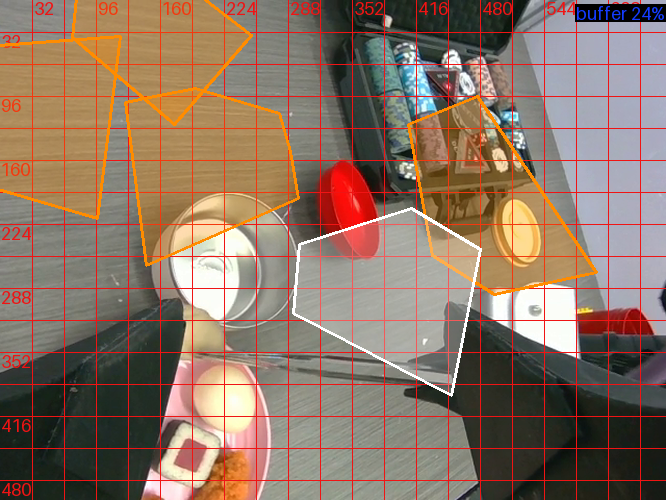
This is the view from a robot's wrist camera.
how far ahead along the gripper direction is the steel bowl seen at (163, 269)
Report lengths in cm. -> 14
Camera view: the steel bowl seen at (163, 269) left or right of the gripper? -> left
